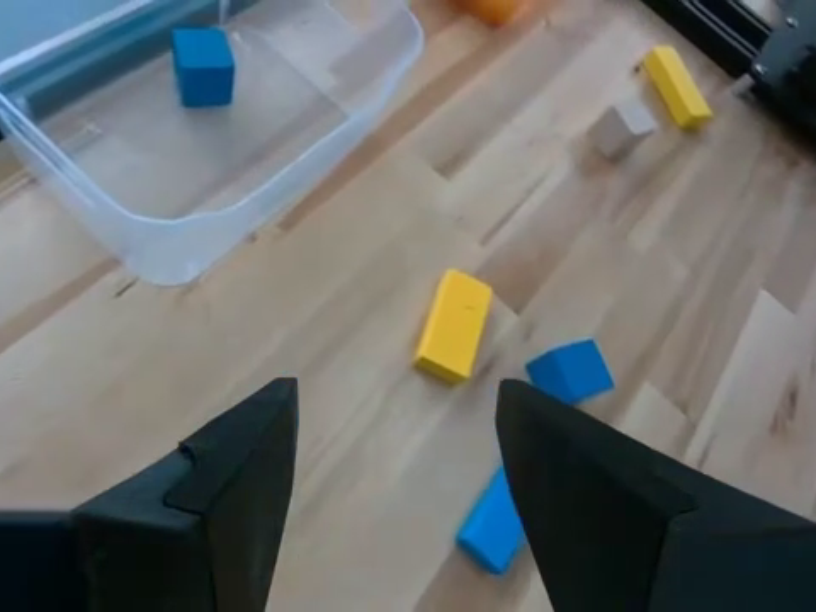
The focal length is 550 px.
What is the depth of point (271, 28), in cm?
37.3
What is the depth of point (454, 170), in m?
0.370
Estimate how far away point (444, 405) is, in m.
0.303
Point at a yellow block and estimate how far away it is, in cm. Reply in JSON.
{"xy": [446, 354], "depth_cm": 29.9}
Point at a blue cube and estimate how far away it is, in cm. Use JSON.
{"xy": [204, 67], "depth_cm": 30.2}
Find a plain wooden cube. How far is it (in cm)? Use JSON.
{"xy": [623, 126], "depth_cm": 39.6}
